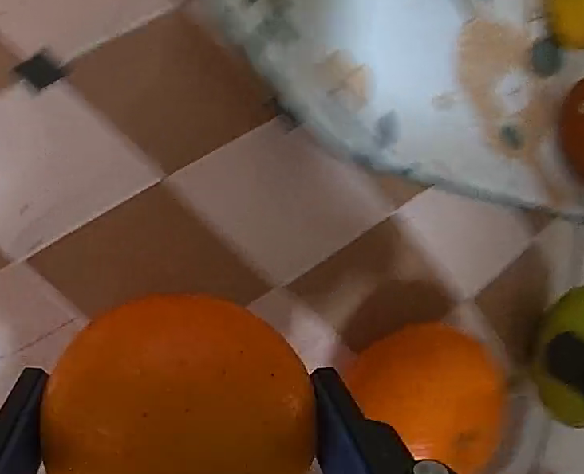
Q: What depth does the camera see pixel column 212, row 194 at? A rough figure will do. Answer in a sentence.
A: I'd estimate 16 cm.
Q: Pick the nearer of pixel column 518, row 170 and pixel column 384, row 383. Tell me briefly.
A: Pixel column 384, row 383.
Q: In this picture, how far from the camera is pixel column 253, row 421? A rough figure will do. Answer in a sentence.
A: I'd estimate 9 cm.
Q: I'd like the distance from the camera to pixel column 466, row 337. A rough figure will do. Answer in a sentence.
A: The camera is 16 cm from pixel column 466, row 337.
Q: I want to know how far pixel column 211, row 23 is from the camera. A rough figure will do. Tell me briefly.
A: About 15 cm.
